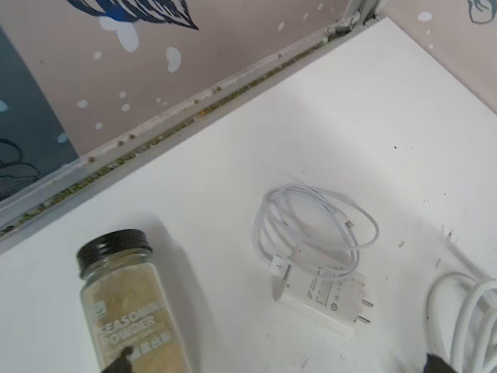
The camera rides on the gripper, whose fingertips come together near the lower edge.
Q: lateral offset of the white plug near x=328, y=299 from the end effector's fingertips.

Right 4 centimetres.

If the gripper moves 30 centimetres in the direction it points, is it still short of the white plug near x=328, y=299, or not? (yes/no)

No.

Is the spice jar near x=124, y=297 less than 21 centimetres from the gripper's fingertips? (yes/no)

Yes.

